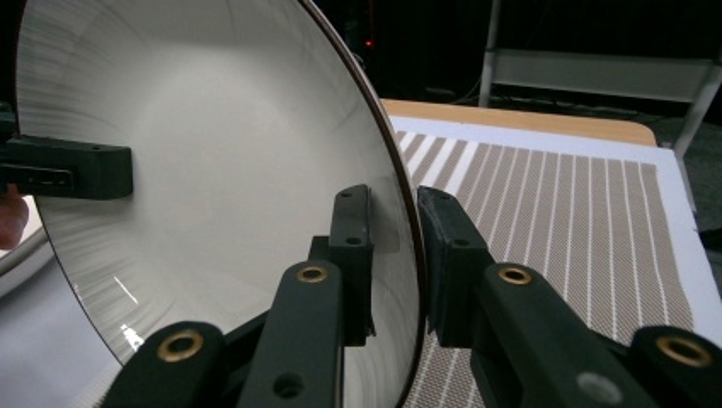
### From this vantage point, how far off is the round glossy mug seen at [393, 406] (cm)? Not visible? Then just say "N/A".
N/A

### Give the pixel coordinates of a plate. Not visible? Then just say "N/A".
[194, 143]

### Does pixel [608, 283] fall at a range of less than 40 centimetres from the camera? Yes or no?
yes

